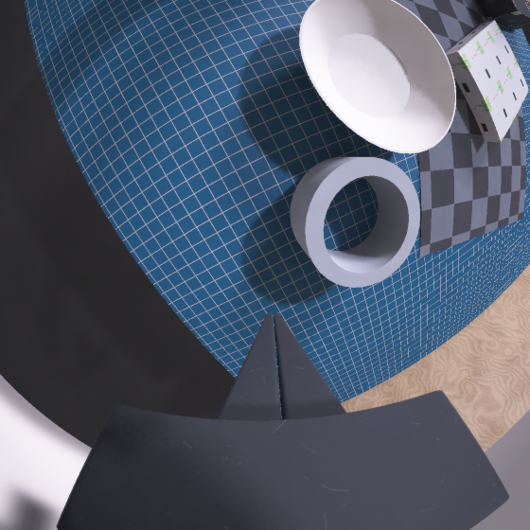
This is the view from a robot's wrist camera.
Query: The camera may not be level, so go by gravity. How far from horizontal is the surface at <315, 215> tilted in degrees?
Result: 0°
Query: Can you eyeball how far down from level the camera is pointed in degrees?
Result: 65°
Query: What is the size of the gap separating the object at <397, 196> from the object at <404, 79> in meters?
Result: 0.009 metres
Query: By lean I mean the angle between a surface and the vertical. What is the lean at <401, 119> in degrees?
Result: 52°
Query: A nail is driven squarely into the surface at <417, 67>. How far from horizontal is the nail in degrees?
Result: 50°
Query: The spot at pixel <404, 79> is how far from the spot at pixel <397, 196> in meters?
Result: 0.123 metres
